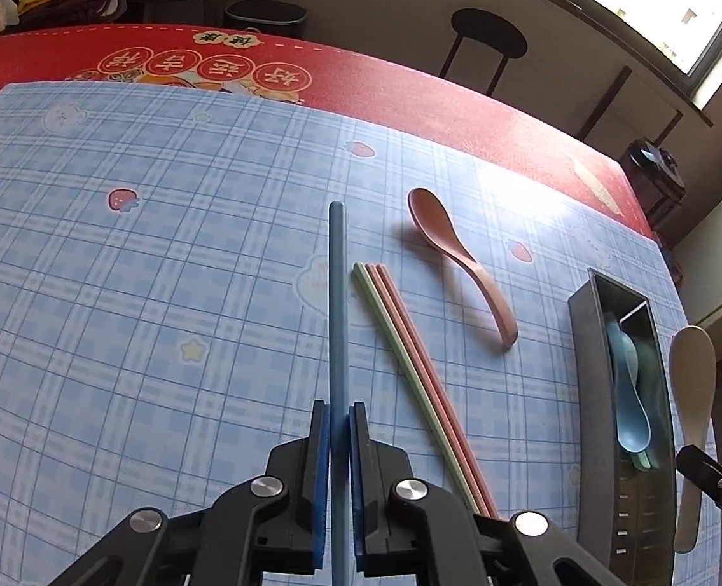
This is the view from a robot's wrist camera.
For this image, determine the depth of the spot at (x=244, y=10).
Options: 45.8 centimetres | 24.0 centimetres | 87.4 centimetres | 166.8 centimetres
87.4 centimetres
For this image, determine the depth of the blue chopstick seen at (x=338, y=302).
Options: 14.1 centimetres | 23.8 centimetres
14.1 centimetres
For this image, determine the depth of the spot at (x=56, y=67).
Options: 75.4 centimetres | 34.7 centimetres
34.7 centimetres
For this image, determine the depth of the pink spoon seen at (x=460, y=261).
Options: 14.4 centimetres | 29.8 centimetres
29.8 centimetres
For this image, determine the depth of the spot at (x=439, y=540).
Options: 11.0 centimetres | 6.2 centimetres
6.2 centimetres
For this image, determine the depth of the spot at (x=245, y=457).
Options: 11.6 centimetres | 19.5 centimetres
19.5 centimetres
